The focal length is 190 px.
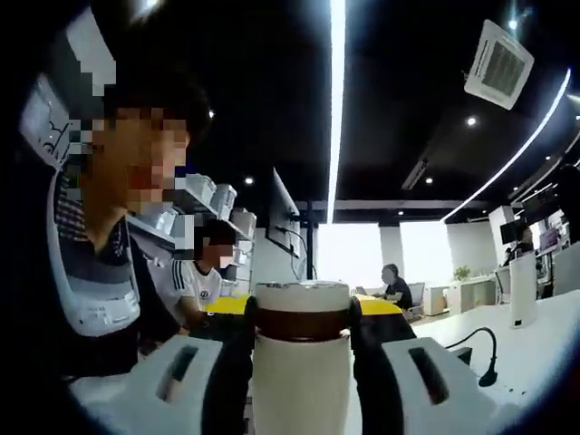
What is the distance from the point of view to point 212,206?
2.33 m

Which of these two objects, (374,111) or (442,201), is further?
(442,201)

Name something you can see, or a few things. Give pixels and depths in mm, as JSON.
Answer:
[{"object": "cup lid", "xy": [302, 313], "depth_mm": 85}]

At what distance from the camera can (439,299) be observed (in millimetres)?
3075

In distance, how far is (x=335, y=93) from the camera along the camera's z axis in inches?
61.35

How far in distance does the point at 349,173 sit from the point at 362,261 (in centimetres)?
213.8

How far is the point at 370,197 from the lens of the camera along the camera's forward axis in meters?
4.09

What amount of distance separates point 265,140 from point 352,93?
4.636ft

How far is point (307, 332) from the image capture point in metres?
0.08

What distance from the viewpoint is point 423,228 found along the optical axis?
436.9cm

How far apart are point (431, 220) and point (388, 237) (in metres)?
1.47

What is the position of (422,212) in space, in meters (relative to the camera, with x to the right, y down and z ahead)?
(3.286, 0.030, 4.387)

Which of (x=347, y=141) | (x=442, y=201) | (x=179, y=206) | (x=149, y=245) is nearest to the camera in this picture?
(x=149, y=245)

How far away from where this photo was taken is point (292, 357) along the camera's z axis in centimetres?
7.9

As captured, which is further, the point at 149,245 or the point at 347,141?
the point at 347,141

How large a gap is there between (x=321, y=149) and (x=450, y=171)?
266.8 cm

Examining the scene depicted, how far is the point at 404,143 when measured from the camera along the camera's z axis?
252.8 centimetres

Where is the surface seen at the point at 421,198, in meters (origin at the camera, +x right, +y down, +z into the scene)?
(2.922, -0.299, 3.933)
